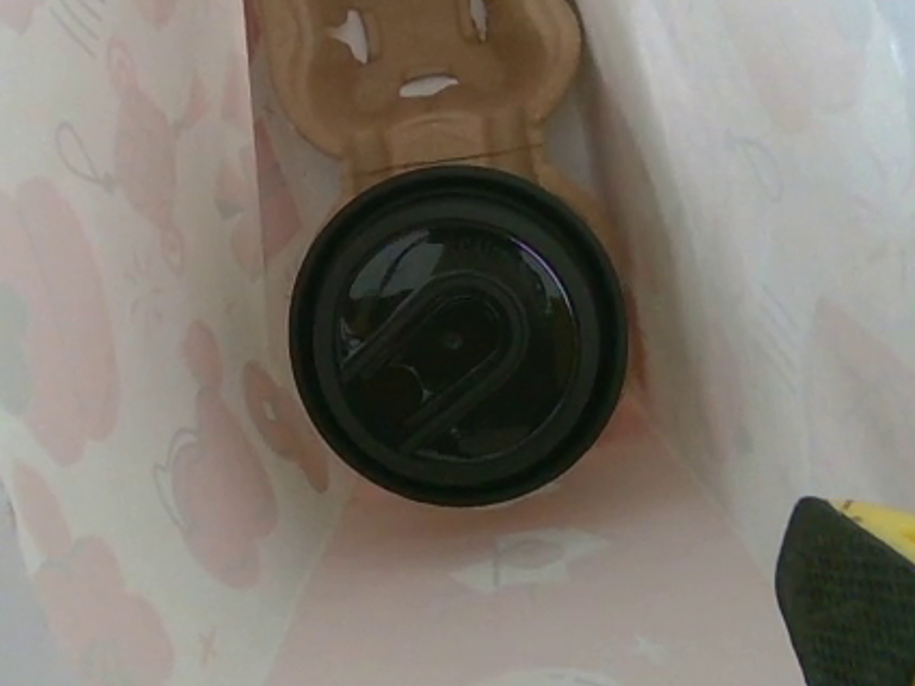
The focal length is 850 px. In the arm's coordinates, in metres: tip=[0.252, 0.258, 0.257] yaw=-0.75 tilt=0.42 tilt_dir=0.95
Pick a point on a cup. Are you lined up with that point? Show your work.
Cup: at (456, 357)
Going straight down, the gripper lands at: (387, 347)
Offset right in the image ≈ 0.017 m
Offset up in the image ≈ -0.002 m
Image right, in the arm's axes = (cos(yaw), sin(yaw)) = (cos(-0.75), sin(-0.75)) = (0.732, -0.682)
Image up, in the arm's axes = (-sin(yaw), cos(yaw)) = (0.682, 0.732)
Move = offset right × image right + offset up × image up = 0.017 × (0.732, -0.682) + (-0.002) × (0.682, 0.732) = (0.011, -0.013) m
Goal = tip + move = (0.252, 0.258) + (0.011, -0.013) = (0.263, 0.245) m
Length of the move = √(0.011² + (-0.013)²) = 0.017 m
Lined up (within 0.02 m)? 0.017 < 0.02, so yes
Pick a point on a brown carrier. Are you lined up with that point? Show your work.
Brown carrier: at (413, 11)
Going straight down, the gripper lands at: (387, 347)
Offset right in the image ≈ 0.007 m
Offset up in the image ≈ 0.111 m
Image right, in the arm's axes = (cos(yaw), sin(yaw)) = (cos(-0.75), sin(-0.75)) = (0.732, -0.682)
Image up, in the arm's axes = (-sin(yaw), cos(yaw)) = (0.682, 0.732)
Move = offset right × image right + offset up × image up = 0.007 × (0.732, -0.682) + 0.111 × (0.682, 0.732) = (0.081, 0.076) m
Goal = tip + move = (0.252, 0.258) + (0.081, 0.076) = (0.333, 0.334) m
Length of the move = √(0.081² + 0.076²) = 0.111 m
Lined up (within 0.02 m)? 0.111 ≥ 0.02, so no
